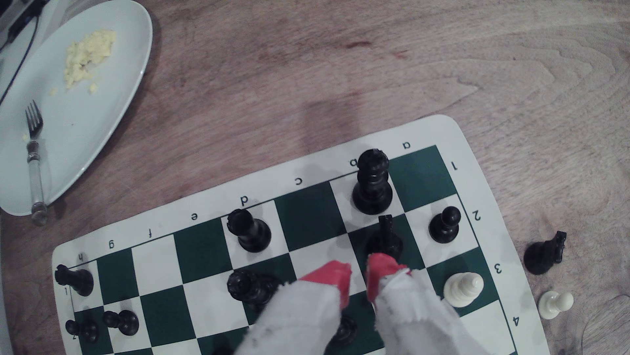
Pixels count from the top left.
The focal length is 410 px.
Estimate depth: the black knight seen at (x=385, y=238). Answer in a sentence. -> The z-distance from the camera to the black knight seen at (x=385, y=238) is 22.6 centimeters.
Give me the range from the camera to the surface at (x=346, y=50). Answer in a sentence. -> The surface at (x=346, y=50) appears at a camera distance of 30.8 centimeters.
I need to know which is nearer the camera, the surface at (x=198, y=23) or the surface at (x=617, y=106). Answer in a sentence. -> Of the surface at (x=198, y=23) and the surface at (x=617, y=106), nearest the camera position is the surface at (x=617, y=106).
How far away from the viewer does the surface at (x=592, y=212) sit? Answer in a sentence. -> Seen from the camera, the surface at (x=592, y=212) lies at a depth of 23.6 centimeters.
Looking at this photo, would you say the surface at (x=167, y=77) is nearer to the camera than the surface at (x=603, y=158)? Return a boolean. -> False
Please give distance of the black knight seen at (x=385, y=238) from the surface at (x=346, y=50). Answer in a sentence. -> From the black knight seen at (x=385, y=238) to the surface at (x=346, y=50) it is 16.2 centimeters.
